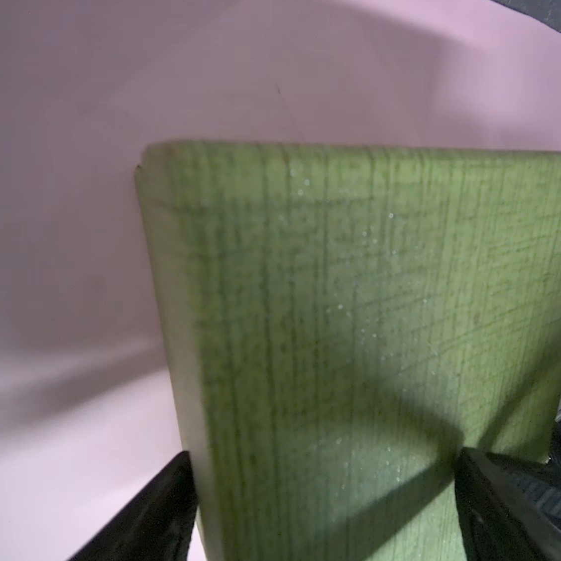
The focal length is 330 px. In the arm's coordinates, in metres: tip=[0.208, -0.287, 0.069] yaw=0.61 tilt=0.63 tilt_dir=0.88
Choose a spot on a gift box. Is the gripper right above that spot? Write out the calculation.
Gift box: pixel (369, 308)
Going straight down, the gripper lands at: (326, 474)
Offset right in the image: about -0.005 m (as if seen from straight overhead; perspective puts the point's pixel right of the landing spot)
Offset up in the image: about 0.054 m
Image right, in the arm's axes = (cos(yaw), sin(yaw)) = (cos(0.61), sin(0.61)) = (0.820, 0.573)
Image up, in the arm's axes = (-sin(yaw), cos(yaw)) = (-0.573, 0.820)
Move = offset right * image right + offset up * image up = -0.005 * (0.820, 0.573) + 0.054 * (-0.573, 0.820) = (-0.035, 0.041) m
New position = tip + move = (0.208, -0.287) + (-0.035, 0.041) = (0.173, -0.246) m
Distance to move = sqrt((-0.035)^2 + 0.041^2) = 0.054 m
Lined up (within 0.02 m)? 0.054 >= 0.02, so no
